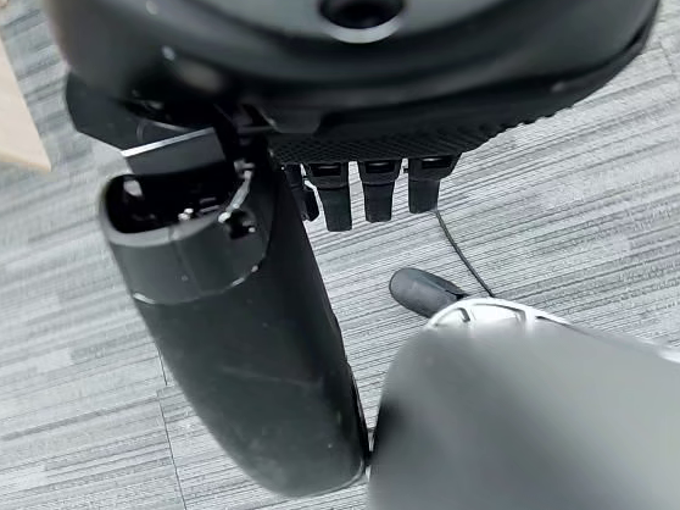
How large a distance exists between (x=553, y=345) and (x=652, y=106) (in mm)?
599

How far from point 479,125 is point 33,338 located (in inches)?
35.09

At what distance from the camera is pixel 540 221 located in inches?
21.72

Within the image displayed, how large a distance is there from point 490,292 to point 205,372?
55.8cm

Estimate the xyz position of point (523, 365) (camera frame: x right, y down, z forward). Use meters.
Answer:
(0.059, 0.035, 0.120)

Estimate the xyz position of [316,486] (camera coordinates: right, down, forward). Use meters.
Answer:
(-0.007, 0.062, 0.100)

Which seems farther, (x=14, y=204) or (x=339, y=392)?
(x=14, y=204)

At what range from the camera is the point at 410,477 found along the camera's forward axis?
0.10 meters

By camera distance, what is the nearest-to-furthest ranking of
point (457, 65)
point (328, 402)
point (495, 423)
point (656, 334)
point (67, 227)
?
point (457, 65)
point (328, 402)
point (495, 423)
point (656, 334)
point (67, 227)

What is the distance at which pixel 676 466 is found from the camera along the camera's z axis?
0.08 meters

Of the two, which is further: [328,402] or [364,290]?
[364,290]

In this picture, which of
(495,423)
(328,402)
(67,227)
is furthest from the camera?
(67,227)

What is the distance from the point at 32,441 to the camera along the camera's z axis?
687 millimetres

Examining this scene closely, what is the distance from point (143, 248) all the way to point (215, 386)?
0.03m

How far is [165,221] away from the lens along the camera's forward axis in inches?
2.37

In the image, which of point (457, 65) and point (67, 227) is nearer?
point (457, 65)

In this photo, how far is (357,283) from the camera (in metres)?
0.60

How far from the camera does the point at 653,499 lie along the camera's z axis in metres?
0.07

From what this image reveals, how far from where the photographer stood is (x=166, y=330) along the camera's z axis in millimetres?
60

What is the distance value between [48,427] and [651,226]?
105.4cm

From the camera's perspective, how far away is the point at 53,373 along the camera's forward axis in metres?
0.69

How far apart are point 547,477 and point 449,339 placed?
0.06 metres

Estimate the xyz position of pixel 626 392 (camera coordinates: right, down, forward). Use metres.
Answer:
(0.080, 0.038, 0.105)
